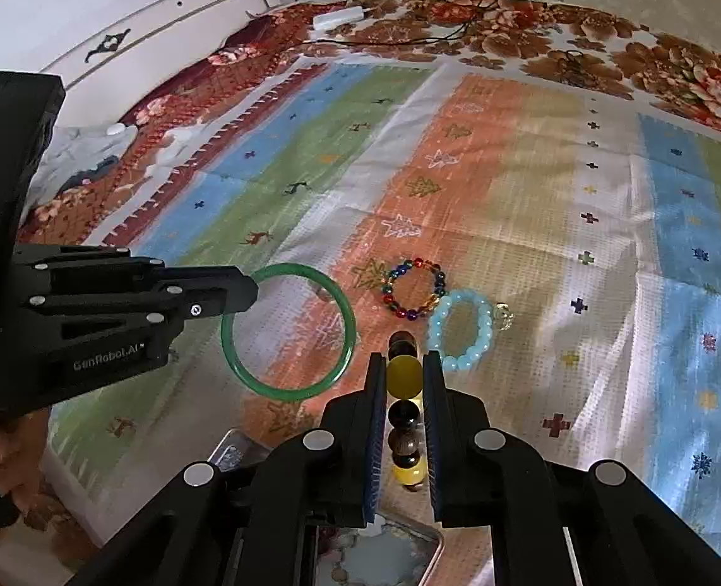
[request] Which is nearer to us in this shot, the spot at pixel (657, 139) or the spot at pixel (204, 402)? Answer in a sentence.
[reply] The spot at pixel (204, 402) is nearer.
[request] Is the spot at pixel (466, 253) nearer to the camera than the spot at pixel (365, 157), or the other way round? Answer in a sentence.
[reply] It looks like the spot at pixel (466, 253) is nearer.
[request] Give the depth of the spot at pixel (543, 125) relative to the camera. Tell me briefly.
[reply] 0.476 m or so.
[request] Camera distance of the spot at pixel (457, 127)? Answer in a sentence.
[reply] It's roughly 0.497 m from the lens.
